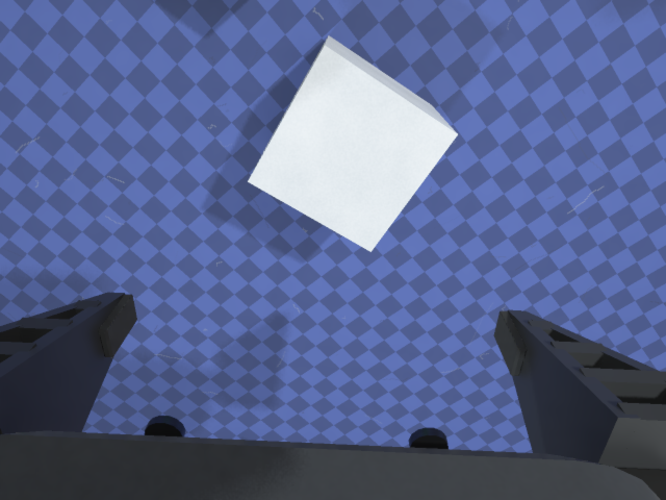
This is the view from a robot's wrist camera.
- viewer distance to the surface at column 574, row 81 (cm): 19.6
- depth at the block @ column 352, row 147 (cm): 15.8
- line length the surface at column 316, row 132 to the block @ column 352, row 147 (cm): 1.3
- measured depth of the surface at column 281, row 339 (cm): 25.8
